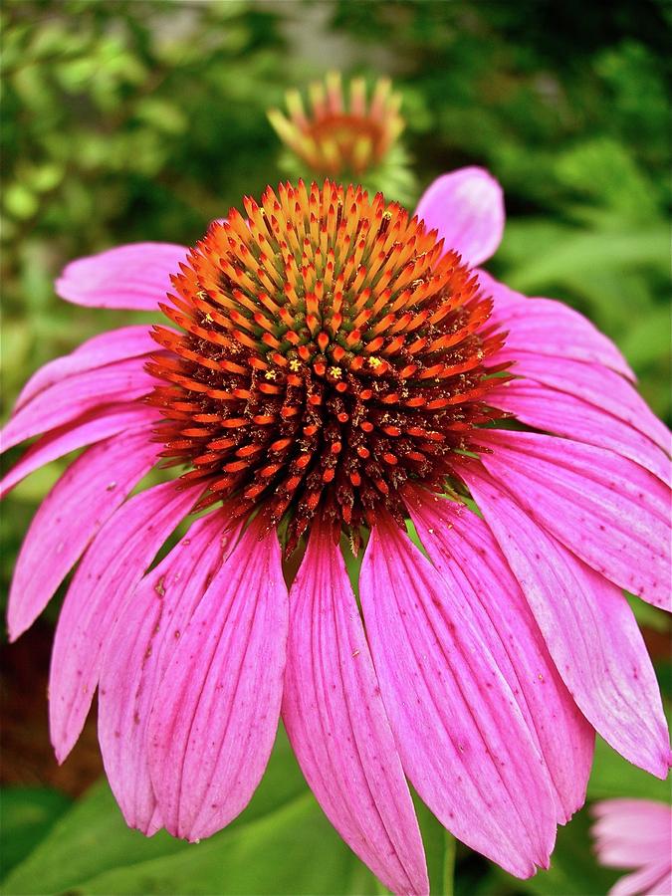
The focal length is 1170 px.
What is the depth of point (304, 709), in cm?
11.3
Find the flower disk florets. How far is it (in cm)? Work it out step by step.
Location: (323, 357)
Edges: (230, 504), (412, 220)
Size in the image = √((412 - 230)² + (504 - 220)²) = 337 px
True size ≈ 3.6 cm
Depth = focal length · true size / size in the image = 1170 · 3.6 / 337 = 12.5 cm
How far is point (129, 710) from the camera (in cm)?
11.7
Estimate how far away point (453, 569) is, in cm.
11.8
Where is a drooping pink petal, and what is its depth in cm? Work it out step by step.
Location: (453, 709)
Edges: (372, 533), (528, 876)
Size in the image = √((528 - 372)² + (876 - 533)²) = 377 px
True size ≈ 3.6 cm
Depth = focal length · true size / size in the image = 1170 · 3.6 / 377 = 11.2 cm
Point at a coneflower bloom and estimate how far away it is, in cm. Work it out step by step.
Location: (340, 124)
Edges: (276, 131), (402, 119)
Size in the image = √((402 - 276)² + (131 - 119)²) = 127 px
True size ≈ 2.2 cm
Depth = focal length · true size / size in the image = 1170 · 2.2 / 127 = 20.3 cm
